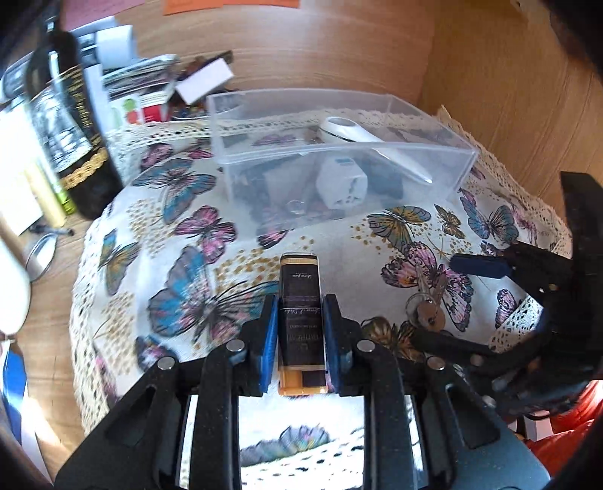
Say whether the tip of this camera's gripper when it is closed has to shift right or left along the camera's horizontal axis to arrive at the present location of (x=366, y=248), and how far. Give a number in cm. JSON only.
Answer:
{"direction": "right", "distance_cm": 5.0}

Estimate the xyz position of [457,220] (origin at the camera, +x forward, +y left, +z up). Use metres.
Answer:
(0.213, -0.172, 0.025)

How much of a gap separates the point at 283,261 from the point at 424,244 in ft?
0.433

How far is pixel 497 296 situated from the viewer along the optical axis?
153 millimetres

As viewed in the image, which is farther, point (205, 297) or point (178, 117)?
point (178, 117)

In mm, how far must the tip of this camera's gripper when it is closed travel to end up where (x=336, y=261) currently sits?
47

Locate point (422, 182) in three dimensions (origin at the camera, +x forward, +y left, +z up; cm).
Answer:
(19.3, -11.4, 5.8)

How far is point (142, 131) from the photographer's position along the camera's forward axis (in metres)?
0.197

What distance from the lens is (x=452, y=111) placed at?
34.6cm

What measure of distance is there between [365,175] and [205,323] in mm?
147

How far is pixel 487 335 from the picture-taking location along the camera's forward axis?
0.129 m

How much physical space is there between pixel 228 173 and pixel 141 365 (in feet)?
0.395

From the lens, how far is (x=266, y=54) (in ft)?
0.894

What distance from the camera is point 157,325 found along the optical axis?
0.380 feet

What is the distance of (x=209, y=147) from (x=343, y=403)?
0.932ft

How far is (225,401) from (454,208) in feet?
0.917

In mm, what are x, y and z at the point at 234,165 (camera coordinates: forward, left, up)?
(117, 36, 42)

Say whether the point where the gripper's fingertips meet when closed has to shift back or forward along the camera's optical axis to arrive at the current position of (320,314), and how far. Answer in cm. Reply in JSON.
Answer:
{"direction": "back", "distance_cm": 1.9}

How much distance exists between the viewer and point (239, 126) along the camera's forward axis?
0.264 meters

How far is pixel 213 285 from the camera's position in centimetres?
14.2

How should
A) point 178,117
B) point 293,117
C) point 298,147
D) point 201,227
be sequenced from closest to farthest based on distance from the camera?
point 298,147, point 201,227, point 178,117, point 293,117

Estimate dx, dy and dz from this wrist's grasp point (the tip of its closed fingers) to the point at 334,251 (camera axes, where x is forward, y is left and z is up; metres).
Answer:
(0.039, -0.024, 0.029)

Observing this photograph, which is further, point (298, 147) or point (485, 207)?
point (485, 207)

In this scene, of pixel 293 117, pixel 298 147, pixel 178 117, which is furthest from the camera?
pixel 293 117

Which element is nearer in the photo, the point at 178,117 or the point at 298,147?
the point at 298,147

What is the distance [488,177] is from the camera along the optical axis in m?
0.308

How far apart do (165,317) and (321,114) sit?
0.319 m
